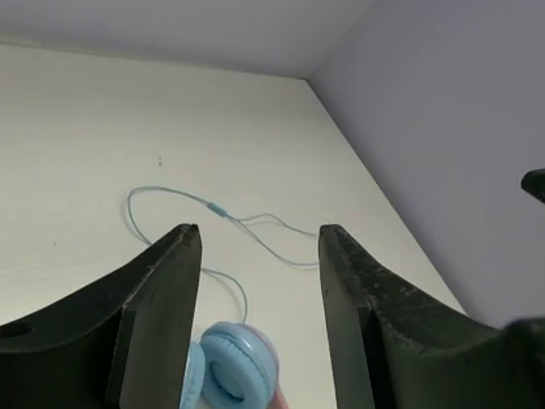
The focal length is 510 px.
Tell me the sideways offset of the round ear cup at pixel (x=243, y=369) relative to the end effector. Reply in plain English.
Approximately 2.4 cm left.
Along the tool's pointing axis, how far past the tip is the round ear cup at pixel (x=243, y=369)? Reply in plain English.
6.8 cm.
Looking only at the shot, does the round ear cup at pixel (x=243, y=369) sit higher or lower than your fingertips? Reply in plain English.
In the shot, the round ear cup at pixel (x=243, y=369) appears lower than the fingertips.
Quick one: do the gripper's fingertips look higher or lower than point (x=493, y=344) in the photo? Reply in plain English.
The gripper's fingertips are higher in the photo.
